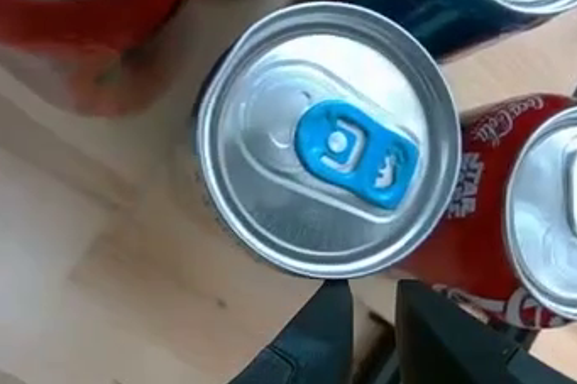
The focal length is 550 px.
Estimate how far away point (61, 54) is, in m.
0.11
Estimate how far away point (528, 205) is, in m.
0.13
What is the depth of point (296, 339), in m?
0.08
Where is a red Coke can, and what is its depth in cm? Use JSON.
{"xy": [545, 249], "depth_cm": 13.4}
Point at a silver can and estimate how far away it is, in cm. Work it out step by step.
Location: (327, 141)
Edge pixels: (233, 46), (424, 237)
Size in pixels = √((424 − 233)² + (237 − 46)²) = 270 px
Physical size ≈ 5.0 cm
Distance from the camera = focal length × physical size ÷ size in pixels = 550 × 5.0 ÷ 270 = 10.2 cm
